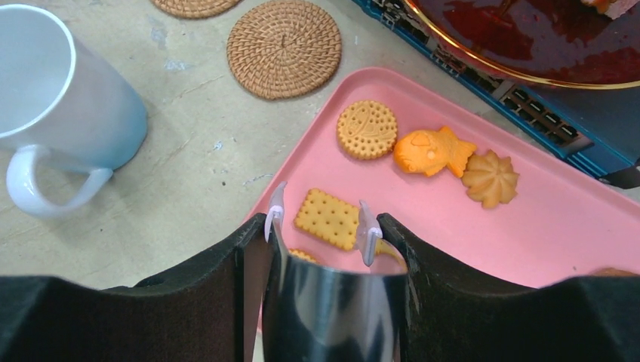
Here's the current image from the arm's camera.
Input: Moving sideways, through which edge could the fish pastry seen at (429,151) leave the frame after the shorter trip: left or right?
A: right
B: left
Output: A
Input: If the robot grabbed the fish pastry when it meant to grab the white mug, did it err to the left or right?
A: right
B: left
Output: A
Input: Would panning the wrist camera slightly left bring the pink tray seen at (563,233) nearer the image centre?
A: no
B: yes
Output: A
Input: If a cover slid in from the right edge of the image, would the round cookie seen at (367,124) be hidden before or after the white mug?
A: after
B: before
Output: B
